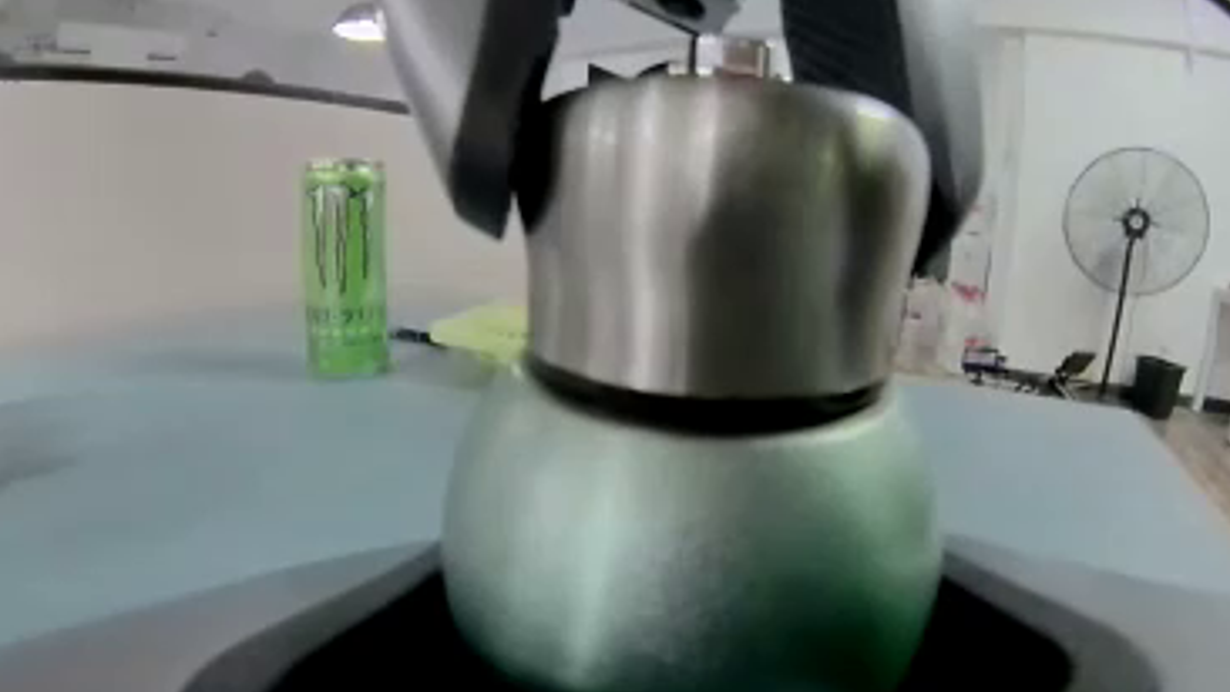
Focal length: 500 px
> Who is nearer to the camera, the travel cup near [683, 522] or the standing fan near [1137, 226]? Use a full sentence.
Checking the travel cup near [683, 522] against the standing fan near [1137, 226], the one with less depth is the travel cup.
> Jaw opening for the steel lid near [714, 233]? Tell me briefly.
In reality, the steel lid near [714, 233] is 58 millimetres wide.
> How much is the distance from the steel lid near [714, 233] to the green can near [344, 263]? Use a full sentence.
Going straight from the steel lid near [714, 233] to the green can near [344, 263] covers 323 millimetres.
